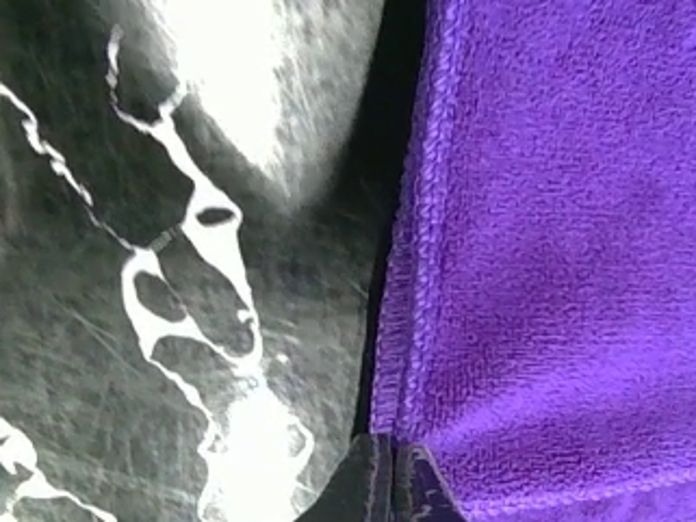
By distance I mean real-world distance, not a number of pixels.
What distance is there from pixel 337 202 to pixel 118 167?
0.04 m

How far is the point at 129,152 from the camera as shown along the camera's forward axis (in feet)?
0.49

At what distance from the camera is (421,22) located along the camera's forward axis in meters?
0.16

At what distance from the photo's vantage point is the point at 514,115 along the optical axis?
0.519ft

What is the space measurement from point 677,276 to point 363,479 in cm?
10.4

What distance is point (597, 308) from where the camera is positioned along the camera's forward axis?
178 millimetres

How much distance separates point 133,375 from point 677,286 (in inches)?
4.70

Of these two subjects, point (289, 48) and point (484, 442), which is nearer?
point (289, 48)

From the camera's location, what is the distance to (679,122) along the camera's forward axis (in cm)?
17.3

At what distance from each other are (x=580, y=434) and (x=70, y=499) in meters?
0.11

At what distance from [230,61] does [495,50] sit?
0.05m

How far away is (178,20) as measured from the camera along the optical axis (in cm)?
14.2

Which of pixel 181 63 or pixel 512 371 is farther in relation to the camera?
pixel 512 371

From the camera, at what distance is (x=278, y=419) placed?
0.626 ft

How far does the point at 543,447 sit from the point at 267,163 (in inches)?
3.29

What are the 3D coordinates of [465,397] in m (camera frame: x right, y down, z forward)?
(0.024, 0.028, 0.168)

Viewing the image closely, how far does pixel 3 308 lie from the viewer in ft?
0.51

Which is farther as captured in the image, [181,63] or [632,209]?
[632,209]

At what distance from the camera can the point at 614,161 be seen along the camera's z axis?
0.558 ft

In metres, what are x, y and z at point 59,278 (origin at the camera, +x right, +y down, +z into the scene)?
(-0.052, 0.003, 0.157)

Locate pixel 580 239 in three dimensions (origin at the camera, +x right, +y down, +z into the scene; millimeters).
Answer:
(48, -4, 172)
